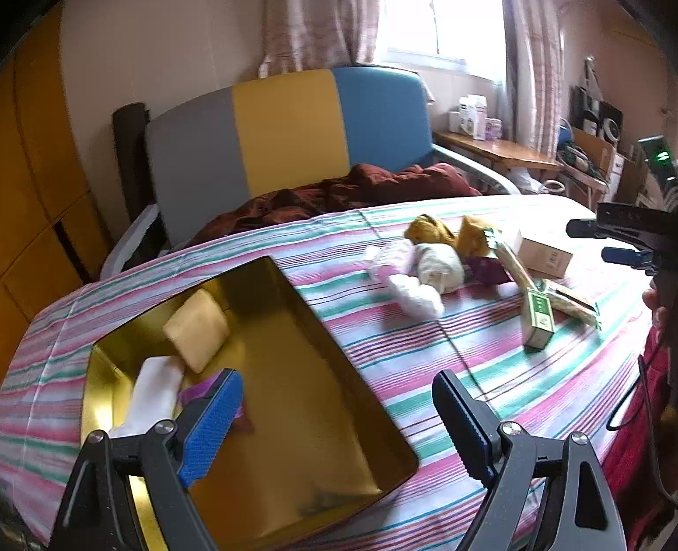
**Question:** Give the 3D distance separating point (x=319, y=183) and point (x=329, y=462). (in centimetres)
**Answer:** approx 85.6 cm

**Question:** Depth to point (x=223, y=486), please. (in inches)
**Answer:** About 6.0 in.

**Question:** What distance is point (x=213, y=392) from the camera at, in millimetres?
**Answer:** Maybe 87 mm.

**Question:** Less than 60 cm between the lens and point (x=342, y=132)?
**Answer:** nope

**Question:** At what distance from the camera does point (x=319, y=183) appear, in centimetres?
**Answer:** I'd say 88.9 cm.

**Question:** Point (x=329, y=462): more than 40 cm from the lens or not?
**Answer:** nope

